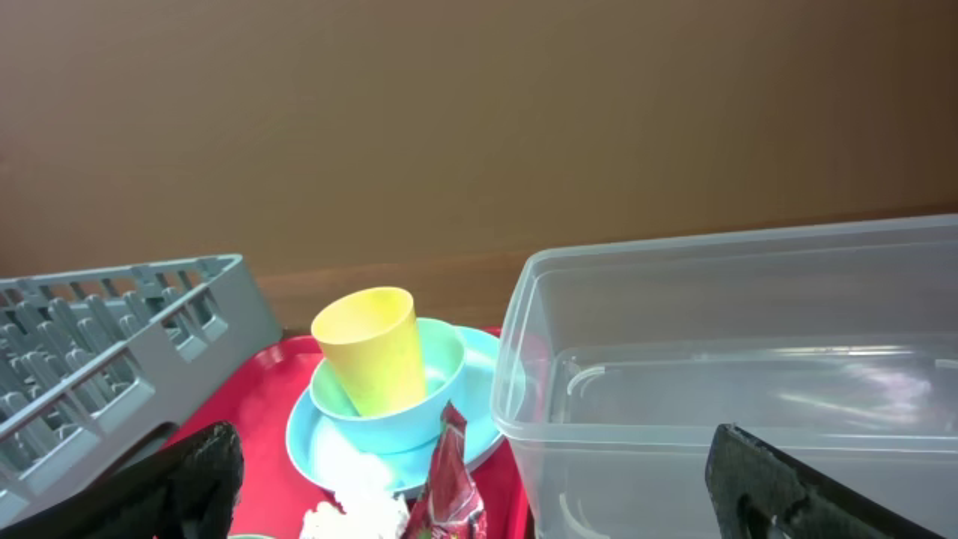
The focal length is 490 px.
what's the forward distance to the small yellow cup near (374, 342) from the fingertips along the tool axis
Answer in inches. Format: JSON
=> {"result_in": 7.8}
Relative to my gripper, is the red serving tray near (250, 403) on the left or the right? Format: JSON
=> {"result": "left"}
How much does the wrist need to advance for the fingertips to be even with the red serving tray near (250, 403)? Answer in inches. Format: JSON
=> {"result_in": 10.7}
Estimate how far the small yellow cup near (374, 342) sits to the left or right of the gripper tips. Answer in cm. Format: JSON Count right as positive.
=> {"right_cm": -6.7}
